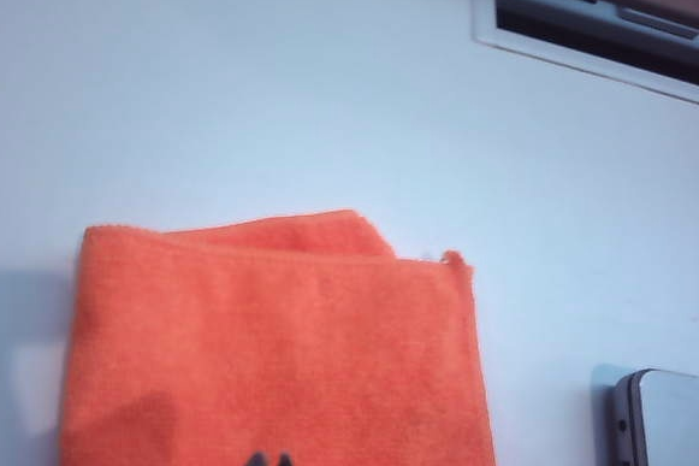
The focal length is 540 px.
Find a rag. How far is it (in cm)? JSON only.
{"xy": [271, 382], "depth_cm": 20.0}
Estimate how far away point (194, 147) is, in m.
0.245
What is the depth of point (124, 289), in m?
0.192
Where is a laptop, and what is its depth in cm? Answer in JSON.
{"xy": [656, 455], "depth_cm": 21.4}
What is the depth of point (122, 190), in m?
0.228
